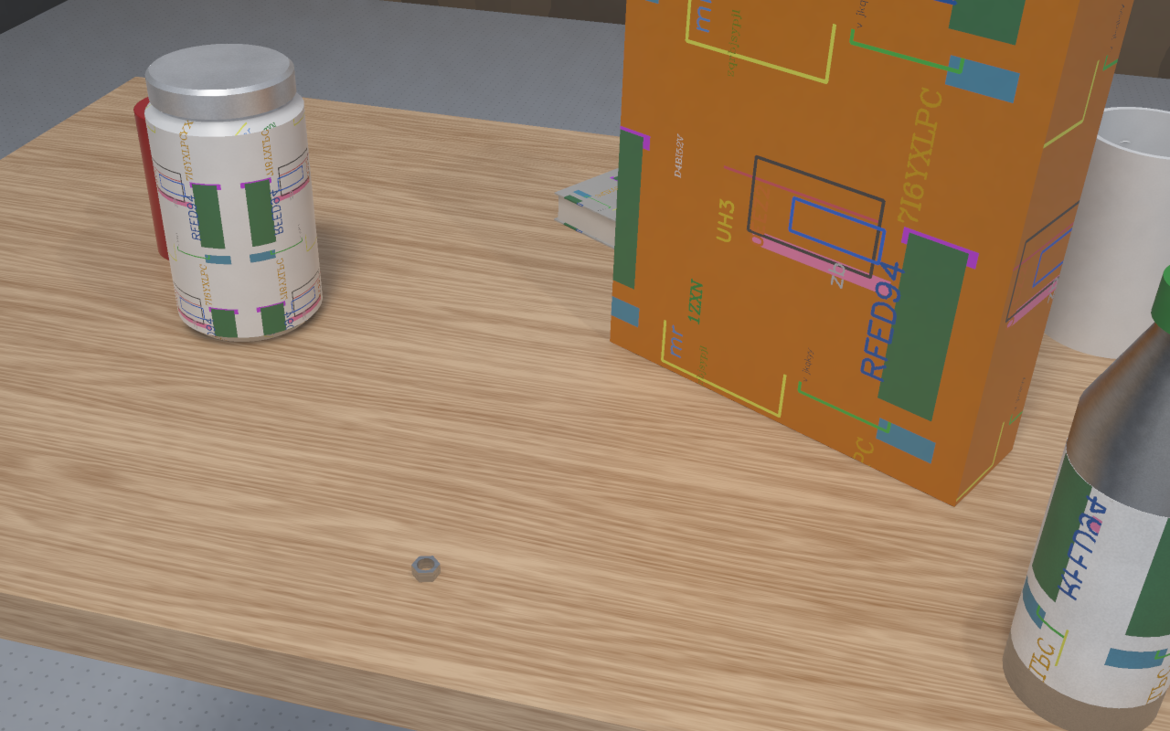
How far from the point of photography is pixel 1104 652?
40.7 cm

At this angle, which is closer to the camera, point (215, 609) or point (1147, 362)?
point (1147, 362)

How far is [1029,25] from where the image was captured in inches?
16.78

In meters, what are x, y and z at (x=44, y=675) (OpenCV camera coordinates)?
(-0.713, 0.409, 1.640)

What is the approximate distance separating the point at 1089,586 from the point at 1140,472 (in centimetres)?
4.8

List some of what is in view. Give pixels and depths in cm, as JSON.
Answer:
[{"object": "nut", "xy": [426, 564], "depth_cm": 48.7}, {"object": "mug", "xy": [1117, 237], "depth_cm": 60.3}]

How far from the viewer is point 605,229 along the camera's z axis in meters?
0.721

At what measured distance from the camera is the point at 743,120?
0.522 metres

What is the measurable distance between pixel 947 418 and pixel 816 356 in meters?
0.064

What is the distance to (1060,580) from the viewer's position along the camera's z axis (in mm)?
408

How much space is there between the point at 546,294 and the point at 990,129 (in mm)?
282

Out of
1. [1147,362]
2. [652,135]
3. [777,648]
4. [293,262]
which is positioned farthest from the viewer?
[293,262]

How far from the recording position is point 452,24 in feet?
13.068

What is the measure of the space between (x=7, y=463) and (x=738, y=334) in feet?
1.069

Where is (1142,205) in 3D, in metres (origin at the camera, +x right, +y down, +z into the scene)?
(0.265, -0.076, 0.591)

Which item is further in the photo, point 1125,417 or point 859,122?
point 859,122

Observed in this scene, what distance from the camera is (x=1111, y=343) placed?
0.631m

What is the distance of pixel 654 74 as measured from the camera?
0.545 meters
